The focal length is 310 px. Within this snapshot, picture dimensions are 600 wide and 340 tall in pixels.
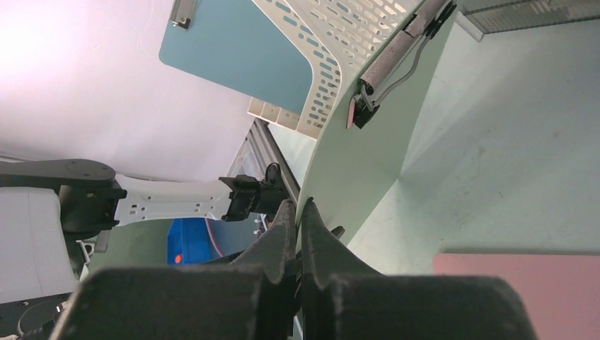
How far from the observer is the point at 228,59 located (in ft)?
1.662

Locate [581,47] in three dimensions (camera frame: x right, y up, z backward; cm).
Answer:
(27.2, 12.0, -29.5)

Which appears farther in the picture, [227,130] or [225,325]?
[227,130]

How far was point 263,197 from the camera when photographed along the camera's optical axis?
0.635 m

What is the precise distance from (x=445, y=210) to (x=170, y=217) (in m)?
0.412

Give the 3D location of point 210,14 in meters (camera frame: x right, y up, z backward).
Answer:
(-0.143, 0.241, -0.470)

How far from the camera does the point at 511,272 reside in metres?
0.300

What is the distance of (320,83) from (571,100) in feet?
1.097

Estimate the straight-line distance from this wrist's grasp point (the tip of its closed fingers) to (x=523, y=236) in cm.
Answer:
27.4

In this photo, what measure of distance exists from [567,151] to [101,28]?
80.5cm

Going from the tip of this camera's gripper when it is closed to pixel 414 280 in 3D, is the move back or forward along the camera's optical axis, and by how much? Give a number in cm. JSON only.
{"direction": "back", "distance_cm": 11.7}

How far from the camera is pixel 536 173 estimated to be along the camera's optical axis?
0.303 meters

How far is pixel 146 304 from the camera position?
1.21 inches

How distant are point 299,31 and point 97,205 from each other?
1.249 ft

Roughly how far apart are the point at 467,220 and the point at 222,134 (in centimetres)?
71.2

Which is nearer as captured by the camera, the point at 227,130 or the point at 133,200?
the point at 133,200

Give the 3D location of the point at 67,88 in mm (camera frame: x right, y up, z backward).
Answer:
(-529, 183, -680)

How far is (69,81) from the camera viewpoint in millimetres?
672

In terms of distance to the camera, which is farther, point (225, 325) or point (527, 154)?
point (527, 154)

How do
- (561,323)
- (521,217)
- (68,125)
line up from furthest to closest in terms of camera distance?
1. (68,125)
2. (521,217)
3. (561,323)

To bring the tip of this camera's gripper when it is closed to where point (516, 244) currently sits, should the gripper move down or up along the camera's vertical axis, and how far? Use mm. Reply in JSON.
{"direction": "down", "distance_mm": 58}

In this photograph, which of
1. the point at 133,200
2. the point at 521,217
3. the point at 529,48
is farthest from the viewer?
the point at 133,200

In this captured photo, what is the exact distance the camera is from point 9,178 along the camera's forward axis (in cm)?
32.2

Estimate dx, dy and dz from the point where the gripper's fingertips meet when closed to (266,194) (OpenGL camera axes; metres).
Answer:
(-0.074, -0.034, -0.489)

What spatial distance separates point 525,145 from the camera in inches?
12.46

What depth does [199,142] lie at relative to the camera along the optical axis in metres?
0.887

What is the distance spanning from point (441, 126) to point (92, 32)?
0.703 metres
